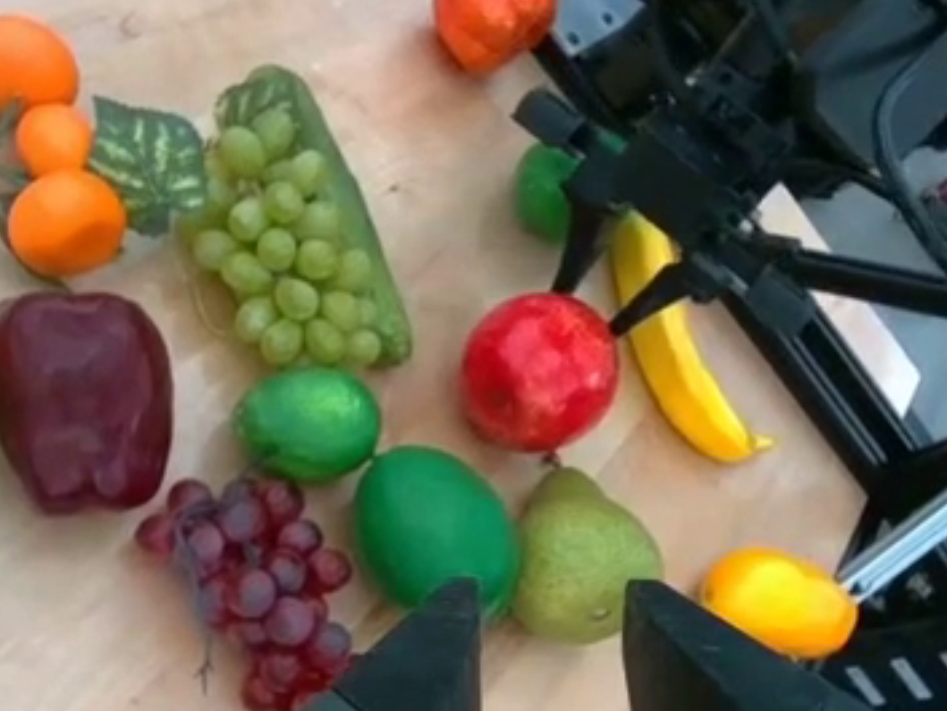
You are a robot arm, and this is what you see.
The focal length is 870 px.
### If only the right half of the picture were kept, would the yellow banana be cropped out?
No.

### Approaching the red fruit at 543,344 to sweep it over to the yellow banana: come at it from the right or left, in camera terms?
Left.

